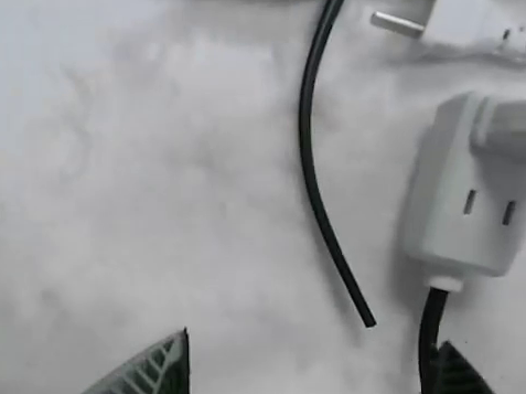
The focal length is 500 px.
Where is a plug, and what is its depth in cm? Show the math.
Position in the image: (489, 150)
Edges: (429, 281), (518, 102)
Size in pixels = √((518 − 429)² + (281 − 102)²) = 200 px
Real size ≈ 5.3 cm
Depth = focal length × real size / size in pixels = 500 × 5.3 / 200 = 13.2 cm
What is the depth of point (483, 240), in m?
0.14
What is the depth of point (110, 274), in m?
0.17
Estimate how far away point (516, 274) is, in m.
0.15
